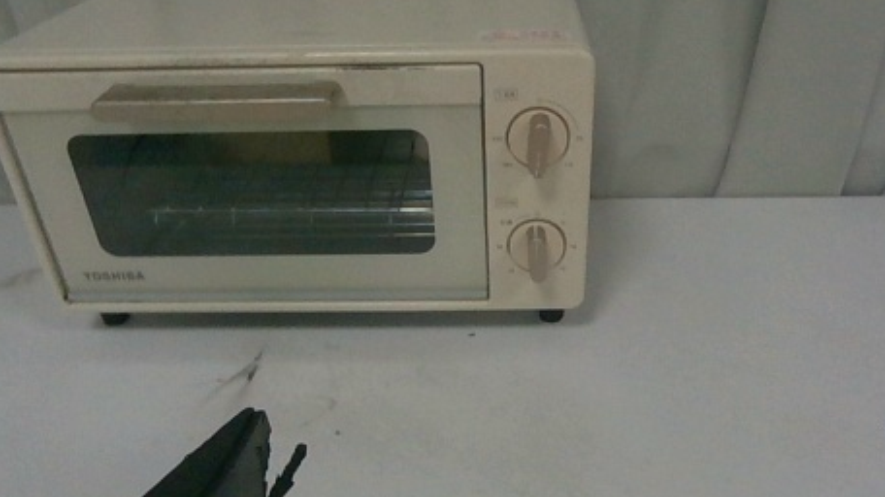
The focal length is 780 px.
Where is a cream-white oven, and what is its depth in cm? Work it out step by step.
Position in the image: (377, 90)
Opposite edges: (1, 151), (591, 146)
Apparent size = √((591 − 1)² + (151 − 146)²) = 590 px
Real size ≈ 34.5 cm
Depth = focal length × real size / apparent size = 780 × 34.5 / 590 = 45.6 cm
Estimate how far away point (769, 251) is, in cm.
64.6
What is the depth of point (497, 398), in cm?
48.6
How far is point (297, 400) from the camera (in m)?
0.485
